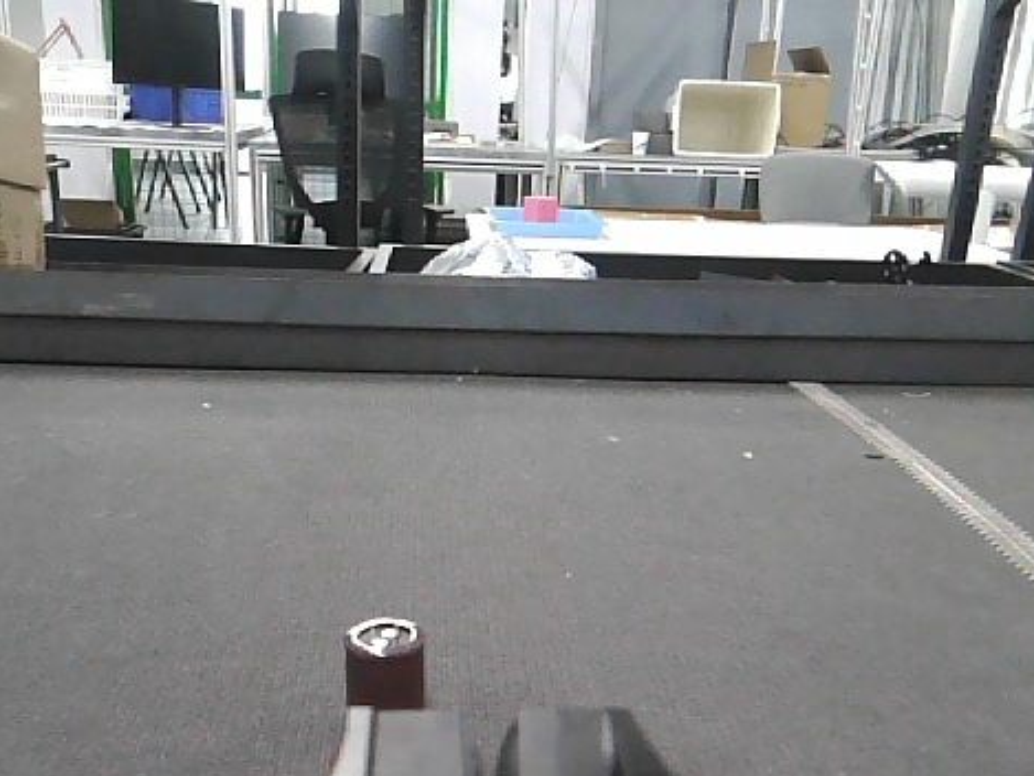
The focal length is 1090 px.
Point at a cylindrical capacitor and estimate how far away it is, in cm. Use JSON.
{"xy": [382, 660], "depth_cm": 39.3}
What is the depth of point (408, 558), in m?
0.553
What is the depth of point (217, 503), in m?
0.618
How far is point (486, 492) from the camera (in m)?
0.651
